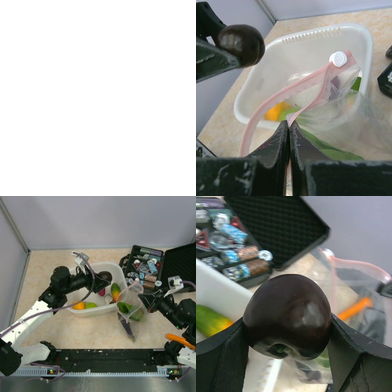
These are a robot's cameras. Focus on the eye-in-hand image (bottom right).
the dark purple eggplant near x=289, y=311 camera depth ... 104 millimeters.
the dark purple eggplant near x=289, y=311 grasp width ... 58 millimeters.
